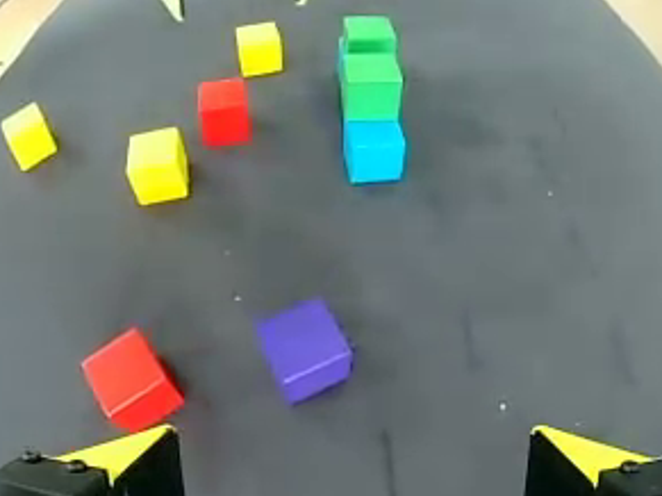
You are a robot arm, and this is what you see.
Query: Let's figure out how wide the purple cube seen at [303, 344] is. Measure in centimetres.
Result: 3.1 cm
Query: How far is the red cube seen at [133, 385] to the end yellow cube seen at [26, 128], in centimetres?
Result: 21.5 cm
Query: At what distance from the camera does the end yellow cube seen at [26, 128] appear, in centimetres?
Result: 25.5 cm
